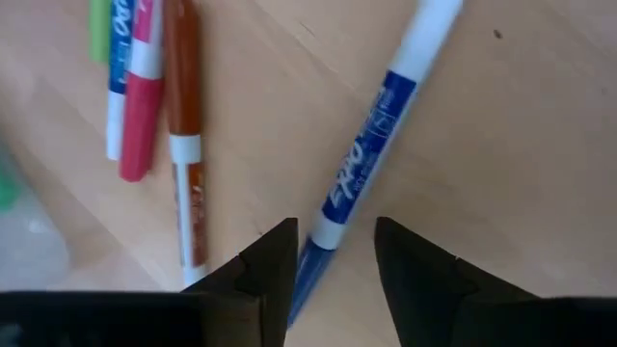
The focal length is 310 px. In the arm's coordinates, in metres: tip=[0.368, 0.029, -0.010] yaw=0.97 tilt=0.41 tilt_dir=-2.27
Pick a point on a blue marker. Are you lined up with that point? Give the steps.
Blue marker: pixel (362, 164)
Going straight down, the gripper lands at: (340, 230)
Error right in the image ≈ 0.007 m
Error up in the image ≈ 0.025 m
Image right, in the arm's axes = (cos(yaw), sin(yaw)) = (cos(0.97), sin(0.97)) = (0.565, 0.825)
Image up, in the arm's axes = (-sin(yaw), cos(yaw)) = (-0.825, 0.565)
Move = error right × image right + error up × image up = 0.007 × (0.565, 0.825) + 0.025 × (-0.825, 0.565) = (-0.017, 0.020) m
New position = tip + move = (0.368, 0.029) + (-0.017, 0.020) = (0.351, 0.049) m
Length of the move = √((-0.017)² + 0.020²) = 0.026 m
Lined up (within 0.02 m)? 0.026 ≥ 0.02, so no
